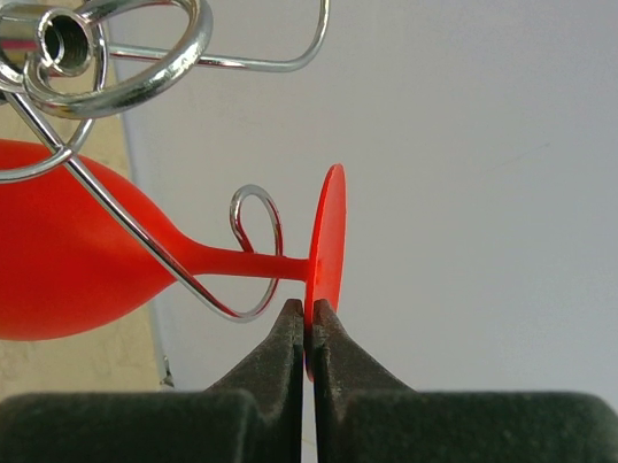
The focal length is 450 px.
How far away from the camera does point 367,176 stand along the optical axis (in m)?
0.451

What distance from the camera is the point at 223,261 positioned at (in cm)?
15.9

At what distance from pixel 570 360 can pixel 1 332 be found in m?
0.457

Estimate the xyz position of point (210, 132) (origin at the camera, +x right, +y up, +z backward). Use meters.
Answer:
(-0.109, 0.110, -0.508)

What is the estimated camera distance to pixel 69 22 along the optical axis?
0.083 meters

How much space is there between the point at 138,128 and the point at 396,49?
1.041 feet

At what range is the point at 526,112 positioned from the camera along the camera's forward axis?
373 mm

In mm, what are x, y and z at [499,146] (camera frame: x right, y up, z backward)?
(164, 73, -391)

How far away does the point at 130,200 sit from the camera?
0.530 feet

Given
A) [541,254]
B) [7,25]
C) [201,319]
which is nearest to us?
[7,25]

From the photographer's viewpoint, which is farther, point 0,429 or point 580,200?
point 580,200

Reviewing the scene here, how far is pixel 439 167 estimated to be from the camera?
1.373 ft

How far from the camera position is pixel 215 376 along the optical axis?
667mm

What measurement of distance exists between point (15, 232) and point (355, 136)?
1.119ft

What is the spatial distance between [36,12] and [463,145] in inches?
14.74

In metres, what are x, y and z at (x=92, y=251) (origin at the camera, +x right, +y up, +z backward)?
(-0.072, -0.006, -0.149)

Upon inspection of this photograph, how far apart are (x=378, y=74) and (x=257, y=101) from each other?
130 mm

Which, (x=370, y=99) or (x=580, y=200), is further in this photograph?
(x=370, y=99)

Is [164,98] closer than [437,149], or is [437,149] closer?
[437,149]

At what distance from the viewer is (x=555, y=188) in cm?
38.3

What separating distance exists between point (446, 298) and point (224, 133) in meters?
0.296

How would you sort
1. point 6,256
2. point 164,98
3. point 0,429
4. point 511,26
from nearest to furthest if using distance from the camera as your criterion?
point 0,429 → point 6,256 → point 511,26 → point 164,98

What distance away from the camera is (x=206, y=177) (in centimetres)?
53.3
